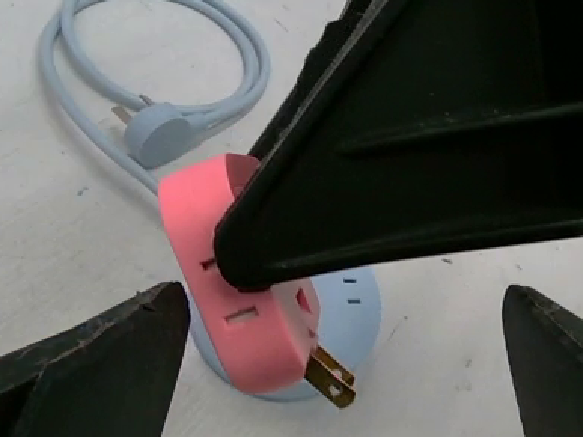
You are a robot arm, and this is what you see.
Q1. Measure the gap from the fingertips to the small pink charger block.
(a) 6 cm (b) 4 cm (c) 3 cm
A1. (c) 3 cm

